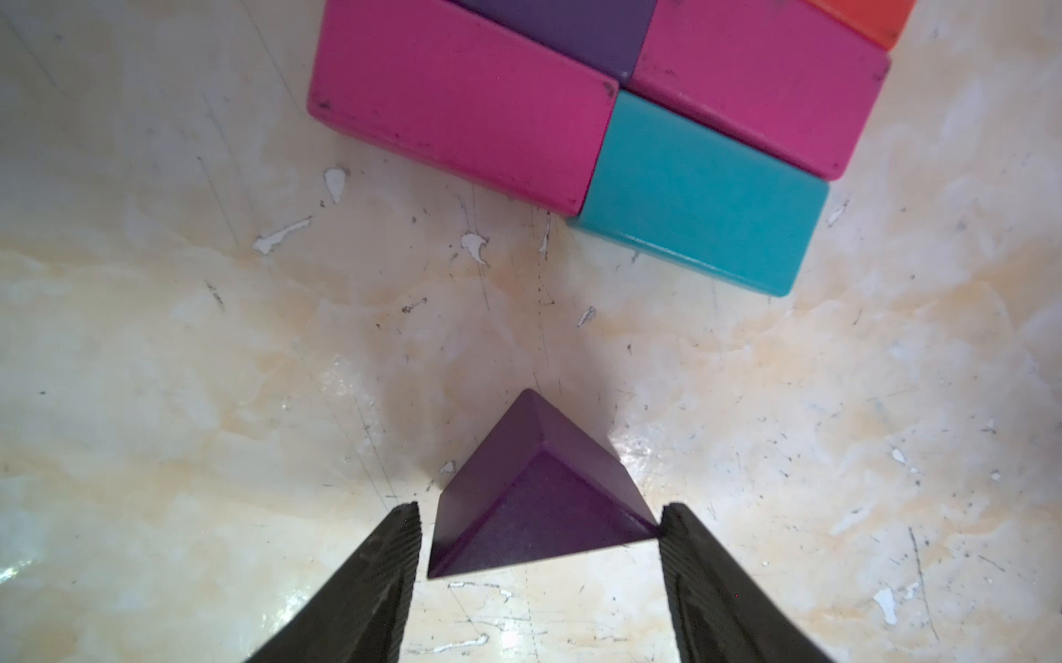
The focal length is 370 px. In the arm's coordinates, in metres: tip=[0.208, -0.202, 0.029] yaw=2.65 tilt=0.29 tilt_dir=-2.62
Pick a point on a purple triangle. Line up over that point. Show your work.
Purple triangle: at (534, 498)
Going straight down, the gripper lands at: (535, 528)
Gap right in the image ≈ -0.002 m
Gap up in the image ≈ 0.014 m
Image right, in the arm's axes = (cos(yaw), sin(yaw)) = (cos(2.65), sin(2.65)) = (-0.882, 0.472)
Image up, in the arm's axes = (-sin(yaw), cos(yaw)) = (-0.472, -0.882)
Move = gap right × image right + gap up × image up = -0.002 × (-0.882, 0.472) + 0.014 × (-0.472, -0.882) = (-0.005, -0.013) m
Goal = tip + move = (0.208, -0.202) + (-0.005, -0.013) = (0.203, -0.215) m
Distance to move = √((-0.005)² + (-0.013)²) = 0.014 m
Lined up already (within 0.02 m)? 0.014 < 0.02, so yes
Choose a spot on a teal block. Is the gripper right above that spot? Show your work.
Teal block: at (700, 212)
Going straight down, the gripper lands at: (535, 528)
Gap right in the image ≈ 0.041 m
Gap up in the image ≈ 0.074 m
Image right, in the arm's axes = (cos(yaw), sin(yaw)) = (cos(2.65), sin(2.65)) = (-0.882, 0.472)
Image up, in the arm's axes = (-sin(yaw), cos(yaw)) = (-0.472, -0.882)
Move = gap right × image right + gap up × image up = 0.041 × (-0.882, 0.472) + 0.074 × (-0.472, -0.882) = (-0.071, -0.046) m
Goal = tip + move = (0.208, -0.202) + (-0.071, -0.046) = (0.137, -0.248) m
Distance to move = √((-0.071)² + (-0.046)²) = 0.085 m
Lined up (within 0.02 m)? 0.085 ≥ 0.02, so no
